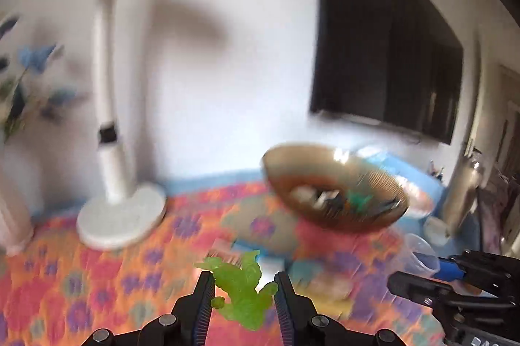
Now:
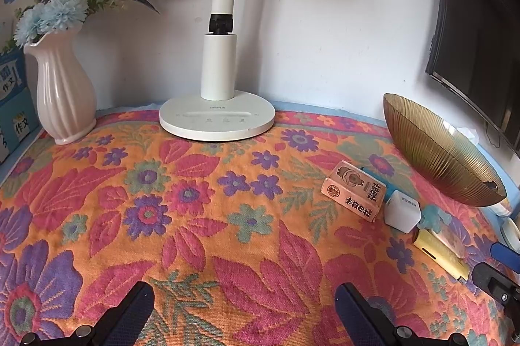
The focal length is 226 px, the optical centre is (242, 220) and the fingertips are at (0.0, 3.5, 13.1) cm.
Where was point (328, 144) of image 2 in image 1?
[211, 222]
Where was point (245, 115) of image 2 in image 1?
[140, 213]
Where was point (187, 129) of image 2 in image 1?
[98, 235]
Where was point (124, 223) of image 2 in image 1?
[67, 322]
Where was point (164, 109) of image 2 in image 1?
[80, 218]
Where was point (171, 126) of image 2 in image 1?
[87, 234]
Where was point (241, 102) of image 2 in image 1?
[137, 200]
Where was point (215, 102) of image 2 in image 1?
[117, 205]
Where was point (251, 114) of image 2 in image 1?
[144, 211]
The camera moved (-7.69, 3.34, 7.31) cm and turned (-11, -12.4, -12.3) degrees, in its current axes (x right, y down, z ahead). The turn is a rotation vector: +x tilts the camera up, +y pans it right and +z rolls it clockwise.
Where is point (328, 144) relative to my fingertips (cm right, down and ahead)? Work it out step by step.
Same point in image 1: (211, 222)
Lens distortion: too large to triangulate
Depth by eye ≈ 26.4 cm
Right of the camera ≈ 11.0 cm
Down from the camera ≈ -9.8 cm
Offset = (right, down, depth) - fingertips = (11.0, -9.8, 26.4) - (0.0, 3.5, 13.1) = (11.0, -13.3, 13.3) cm
Between the fingers? no
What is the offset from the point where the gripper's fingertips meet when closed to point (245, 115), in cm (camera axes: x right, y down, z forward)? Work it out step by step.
Same point in image 1: (140, 213)
Lens distortion: too large to triangulate
Depth by eye ≈ 26.2 cm
Right of the camera ≈ 0.4 cm
Down from the camera ≈ -13.2 cm
Offset = (right, down, depth) - fingertips = (0.4, -13.2, 26.2) - (0.0, 3.5, 13.1) = (0.4, -16.7, 13.1) cm
Between the fingers? no
